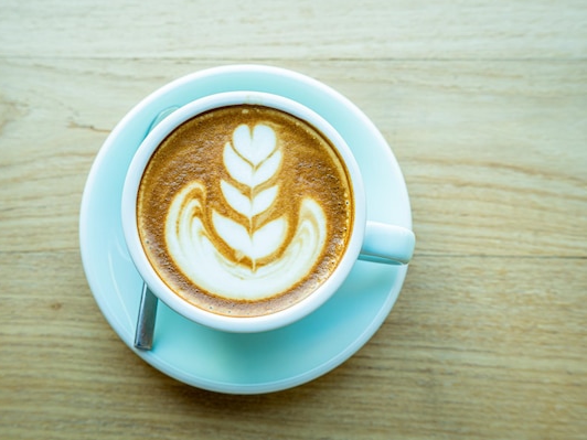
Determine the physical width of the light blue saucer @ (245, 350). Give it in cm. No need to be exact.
15 centimeters.
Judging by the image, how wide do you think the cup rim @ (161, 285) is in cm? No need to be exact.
10 centimeters.
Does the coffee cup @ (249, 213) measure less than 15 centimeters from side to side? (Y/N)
Y.
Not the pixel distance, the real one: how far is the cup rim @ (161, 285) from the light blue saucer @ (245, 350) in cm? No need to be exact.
6 centimeters.
